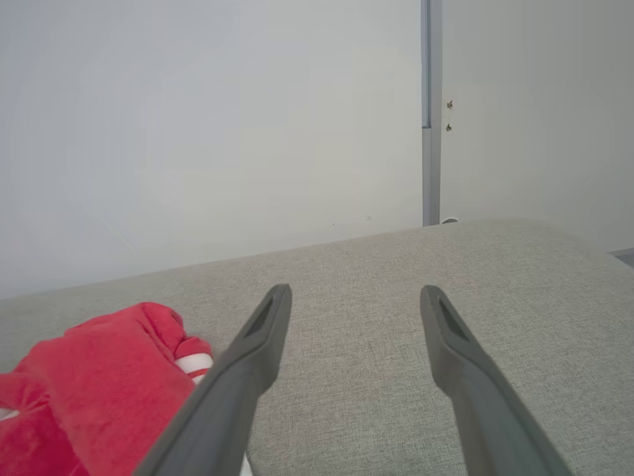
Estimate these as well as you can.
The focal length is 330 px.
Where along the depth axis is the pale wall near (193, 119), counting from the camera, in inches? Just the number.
19.0
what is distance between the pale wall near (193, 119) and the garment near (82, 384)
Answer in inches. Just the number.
16.2
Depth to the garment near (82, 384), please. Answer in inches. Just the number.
6.0
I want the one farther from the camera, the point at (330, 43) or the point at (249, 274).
point at (330, 43)
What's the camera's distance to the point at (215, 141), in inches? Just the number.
19.6
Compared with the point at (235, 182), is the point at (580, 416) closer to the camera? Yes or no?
Yes.
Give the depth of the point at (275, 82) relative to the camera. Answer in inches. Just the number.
18.5
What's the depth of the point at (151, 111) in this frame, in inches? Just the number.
18.6
